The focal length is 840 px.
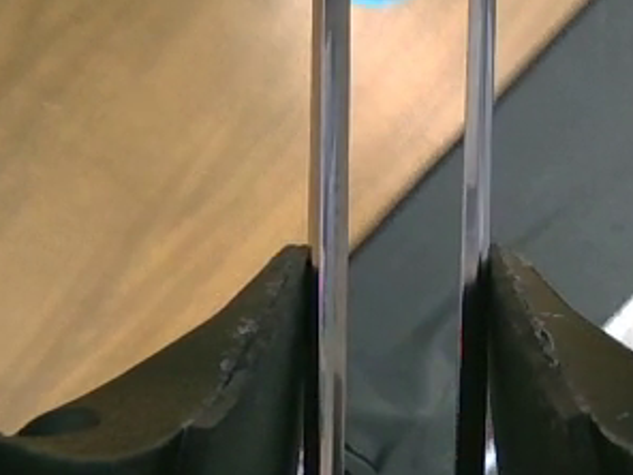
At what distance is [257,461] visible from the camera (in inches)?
3.75

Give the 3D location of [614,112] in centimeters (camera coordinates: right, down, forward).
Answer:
(12.3, -5.1, 33.1)

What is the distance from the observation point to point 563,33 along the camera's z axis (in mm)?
315

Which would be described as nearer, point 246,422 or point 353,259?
point 246,422

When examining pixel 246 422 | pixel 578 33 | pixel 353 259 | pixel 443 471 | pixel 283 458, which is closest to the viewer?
pixel 246 422

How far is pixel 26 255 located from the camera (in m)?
0.316

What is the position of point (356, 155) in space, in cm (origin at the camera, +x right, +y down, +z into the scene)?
(1.6, -3.2, 32.2)

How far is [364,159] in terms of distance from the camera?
0.323 meters

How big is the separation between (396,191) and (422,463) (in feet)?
0.438

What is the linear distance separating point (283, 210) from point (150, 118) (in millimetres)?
61

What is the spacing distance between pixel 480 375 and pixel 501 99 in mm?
210

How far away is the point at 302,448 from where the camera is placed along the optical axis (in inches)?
5.17

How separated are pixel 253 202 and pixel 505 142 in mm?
102

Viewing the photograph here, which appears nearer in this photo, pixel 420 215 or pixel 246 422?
pixel 246 422

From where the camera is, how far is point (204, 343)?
3.97 inches

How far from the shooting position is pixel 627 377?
8.5cm

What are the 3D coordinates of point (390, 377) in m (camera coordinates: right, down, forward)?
(0.032, 0.060, 0.365)

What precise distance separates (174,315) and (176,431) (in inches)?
10.64

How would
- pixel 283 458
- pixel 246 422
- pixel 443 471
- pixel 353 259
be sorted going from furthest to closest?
pixel 443 471 → pixel 353 259 → pixel 283 458 → pixel 246 422

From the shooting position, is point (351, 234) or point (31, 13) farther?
point (351, 234)

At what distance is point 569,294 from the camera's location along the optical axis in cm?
36.6

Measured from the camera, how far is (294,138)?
0.314m
